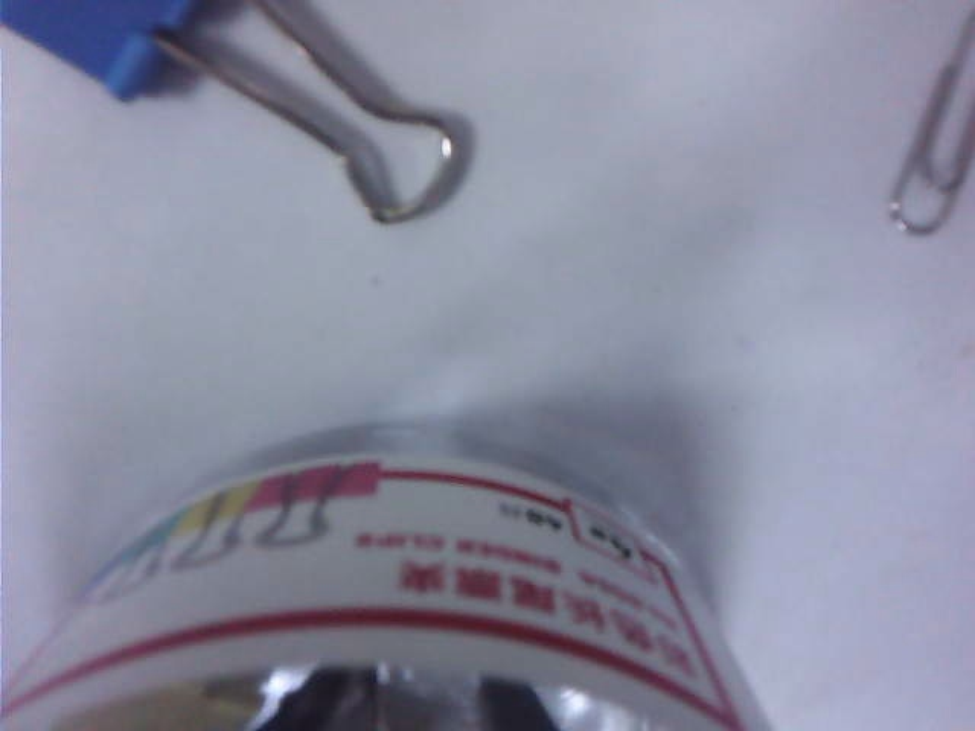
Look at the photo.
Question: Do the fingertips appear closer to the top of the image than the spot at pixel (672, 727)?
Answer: Yes.

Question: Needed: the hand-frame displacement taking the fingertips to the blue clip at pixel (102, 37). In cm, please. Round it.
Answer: 3 cm left, 7 cm up and 2 cm forward, gripper frame.

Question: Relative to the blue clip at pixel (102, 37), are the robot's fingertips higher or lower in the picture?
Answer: In the picture, the robot's fingertips appear lower than the blue clip at pixel (102, 37).

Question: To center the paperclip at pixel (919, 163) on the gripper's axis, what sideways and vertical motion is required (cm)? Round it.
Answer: The offset is 6 cm right and 6 cm up.

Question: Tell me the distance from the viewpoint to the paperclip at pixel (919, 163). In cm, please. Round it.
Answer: It's roughly 9 cm from the lens.

